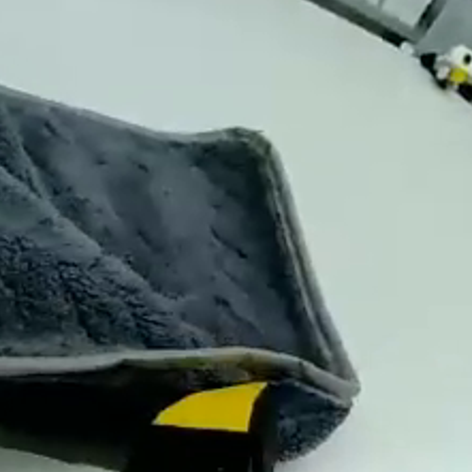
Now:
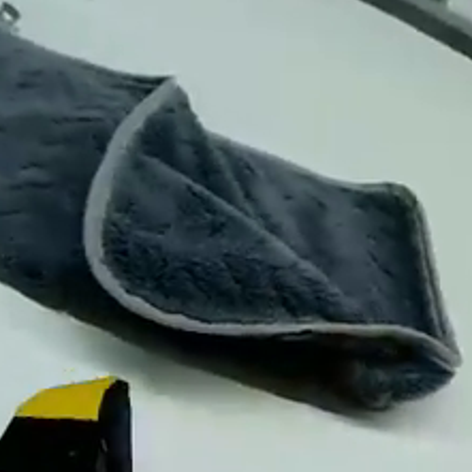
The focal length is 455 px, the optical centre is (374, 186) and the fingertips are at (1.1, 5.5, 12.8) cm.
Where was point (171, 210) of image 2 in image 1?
out of view
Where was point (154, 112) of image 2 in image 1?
out of view
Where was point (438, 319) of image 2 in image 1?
[314, 312]
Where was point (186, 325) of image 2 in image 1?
out of view
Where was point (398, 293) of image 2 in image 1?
[256, 280]
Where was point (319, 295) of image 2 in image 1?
[135, 311]
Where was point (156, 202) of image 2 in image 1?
out of view
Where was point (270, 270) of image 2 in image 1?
[60, 267]
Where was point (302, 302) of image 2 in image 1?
[110, 320]
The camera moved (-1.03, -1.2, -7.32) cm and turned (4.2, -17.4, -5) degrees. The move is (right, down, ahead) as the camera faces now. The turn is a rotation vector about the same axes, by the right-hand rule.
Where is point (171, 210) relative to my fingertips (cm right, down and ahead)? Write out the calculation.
In image 1: out of view, so can't triangulate
Depth by eye ≈ 17.5 cm
Right of the camera ≈ -8.4 cm
Down from the camera ≈ 1.0 cm
From the fingertips = (right, down, depth) - fingertips = (-8.4, 1.0, 17.5) - (1.1, 5.5, 12.8) = (-9.5, -4.5, 4.7) cm
Between the fingers? no
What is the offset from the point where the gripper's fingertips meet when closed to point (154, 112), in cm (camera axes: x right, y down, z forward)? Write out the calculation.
In image 1: out of view, so can't triangulate
Depth by eye ≈ 21.5 cm
Right of the camera ≈ -11.5 cm
Down from the camera ≈ -3.9 cm
From the fingertips = (right, down, depth) - fingertips = (-11.5, -3.9, 21.5) - (1.1, 5.5, 12.8) = (-12.6, -9.4, 8.7) cm
Between the fingers? no
